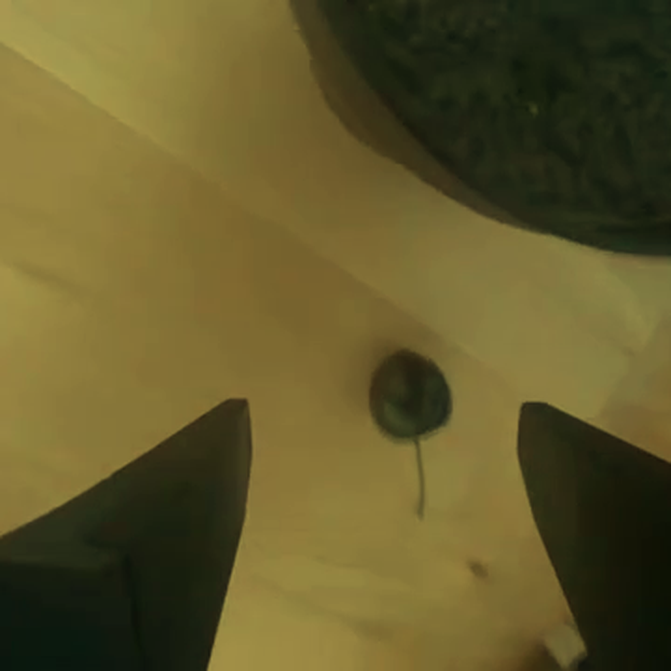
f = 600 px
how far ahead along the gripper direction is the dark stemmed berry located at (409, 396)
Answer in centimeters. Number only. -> 7.6
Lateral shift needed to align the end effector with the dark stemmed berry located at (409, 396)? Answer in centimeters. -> 0.9 to the right
